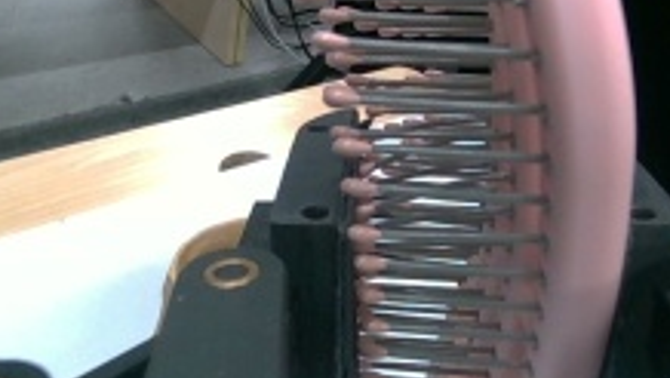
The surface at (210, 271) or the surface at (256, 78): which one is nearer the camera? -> The surface at (210, 271).
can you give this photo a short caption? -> pink hairbrush held close to the camera
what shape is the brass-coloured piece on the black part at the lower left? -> it's a ring, looking like a flattened oval from this angle.
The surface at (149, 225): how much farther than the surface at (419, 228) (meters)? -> 0.345 m.
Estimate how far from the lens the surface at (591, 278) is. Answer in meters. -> 0.072 m.
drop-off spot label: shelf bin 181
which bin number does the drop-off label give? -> bin 181
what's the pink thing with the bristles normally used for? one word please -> brushing
